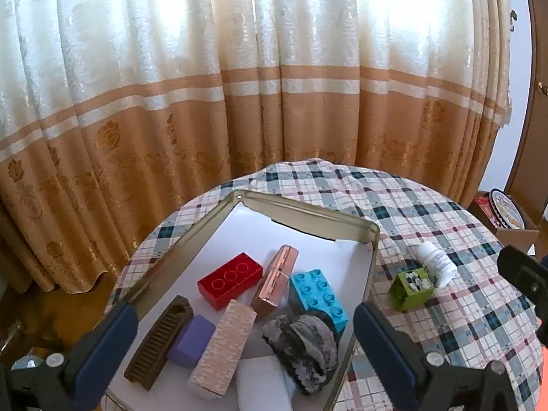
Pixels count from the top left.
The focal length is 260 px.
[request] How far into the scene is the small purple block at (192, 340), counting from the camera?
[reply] 19.0 centimetres
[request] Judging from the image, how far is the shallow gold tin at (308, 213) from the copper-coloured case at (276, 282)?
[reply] 12.6 centimetres
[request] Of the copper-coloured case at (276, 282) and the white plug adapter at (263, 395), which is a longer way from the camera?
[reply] the copper-coloured case
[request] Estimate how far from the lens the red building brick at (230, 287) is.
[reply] 25.9 centimetres
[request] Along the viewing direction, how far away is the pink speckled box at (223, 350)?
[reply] 17.8 centimetres
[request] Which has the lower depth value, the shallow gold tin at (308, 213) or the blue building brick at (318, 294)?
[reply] the blue building brick
